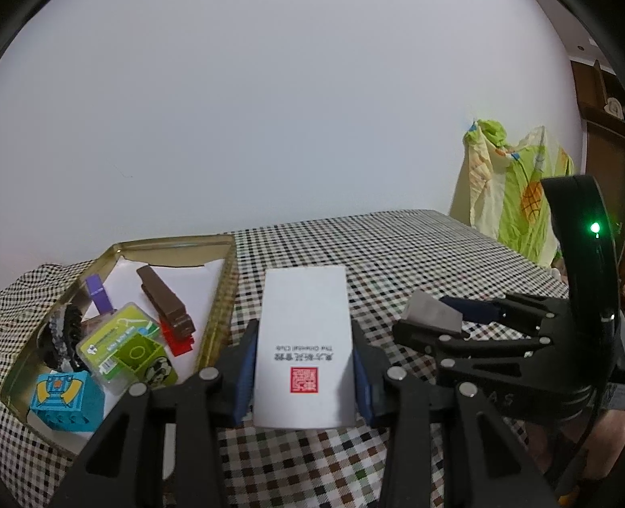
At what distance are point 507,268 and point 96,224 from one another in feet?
2.229

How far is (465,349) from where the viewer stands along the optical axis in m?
0.103

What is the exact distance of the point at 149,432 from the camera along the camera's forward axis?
47 mm

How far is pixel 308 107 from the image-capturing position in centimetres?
36.5

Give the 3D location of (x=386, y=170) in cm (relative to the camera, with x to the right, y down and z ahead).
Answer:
(15.5, -17.6, 48.0)

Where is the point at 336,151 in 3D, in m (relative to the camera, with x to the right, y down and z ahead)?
(0.045, -0.187, 0.421)

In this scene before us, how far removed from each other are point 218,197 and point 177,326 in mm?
290

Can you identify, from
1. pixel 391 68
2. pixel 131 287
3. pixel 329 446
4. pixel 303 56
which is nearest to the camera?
pixel 329 446

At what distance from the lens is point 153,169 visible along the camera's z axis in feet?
1.029

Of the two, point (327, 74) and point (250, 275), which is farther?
point (327, 74)

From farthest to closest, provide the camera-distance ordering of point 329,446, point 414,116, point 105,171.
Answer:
1. point 414,116
2. point 105,171
3. point 329,446

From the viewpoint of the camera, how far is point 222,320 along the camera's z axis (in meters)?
0.173

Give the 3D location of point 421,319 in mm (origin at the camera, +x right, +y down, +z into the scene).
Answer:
(69, 40, 140)

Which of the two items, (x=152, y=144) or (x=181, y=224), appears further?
(x=181, y=224)

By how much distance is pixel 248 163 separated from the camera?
37.3 centimetres

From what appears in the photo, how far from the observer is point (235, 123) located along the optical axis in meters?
0.334

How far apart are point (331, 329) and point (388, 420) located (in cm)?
5.0

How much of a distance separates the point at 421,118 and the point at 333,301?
20.67 inches

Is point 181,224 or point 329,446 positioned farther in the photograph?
point 181,224

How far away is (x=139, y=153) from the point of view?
292mm

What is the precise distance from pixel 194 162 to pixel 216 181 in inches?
1.98

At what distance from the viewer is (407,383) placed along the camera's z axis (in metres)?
0.073

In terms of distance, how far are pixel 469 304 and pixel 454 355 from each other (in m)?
0.054
